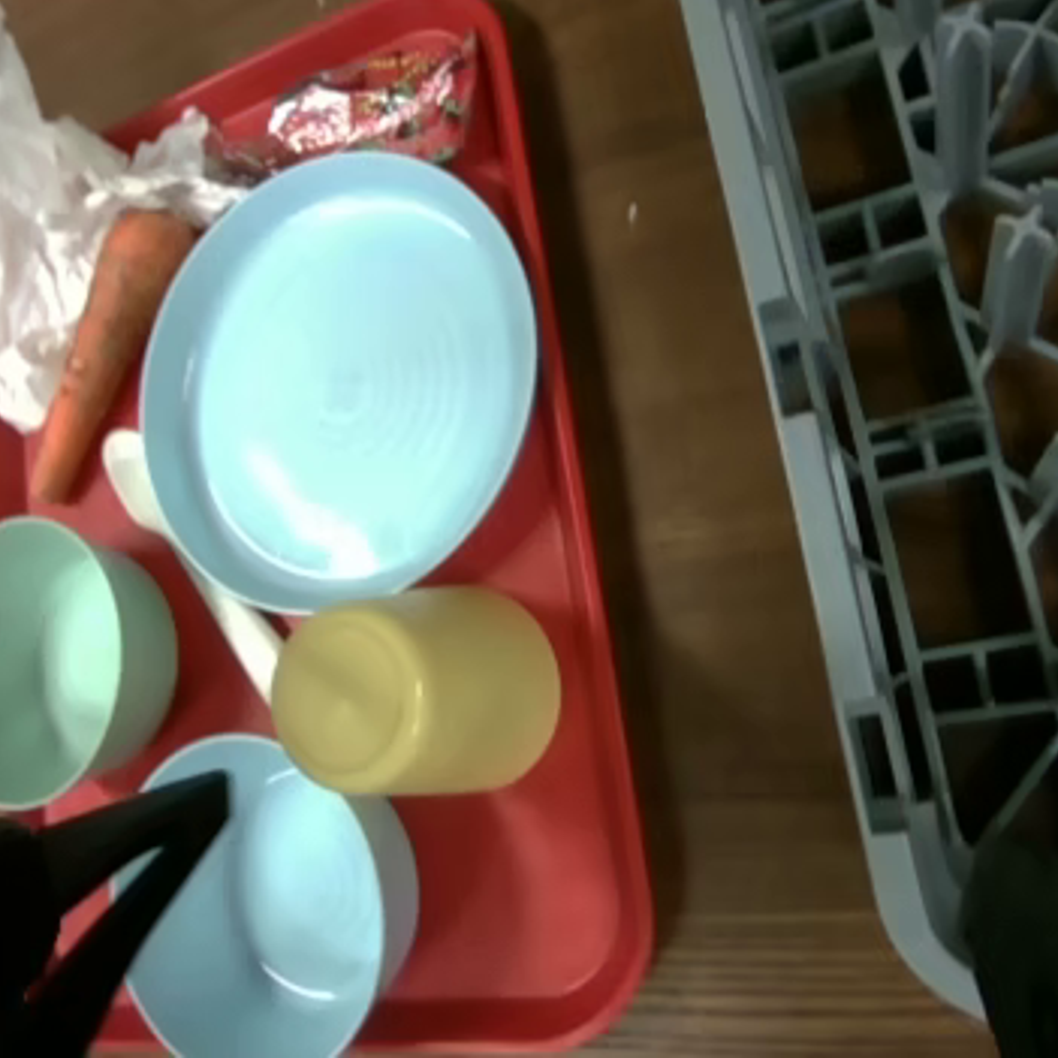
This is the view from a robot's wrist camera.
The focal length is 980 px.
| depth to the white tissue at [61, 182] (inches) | 16.7 |
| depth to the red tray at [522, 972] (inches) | 13.5 |
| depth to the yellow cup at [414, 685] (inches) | 11.1 |
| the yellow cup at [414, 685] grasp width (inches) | 2.4 |
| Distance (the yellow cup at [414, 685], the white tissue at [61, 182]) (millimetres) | 293 |
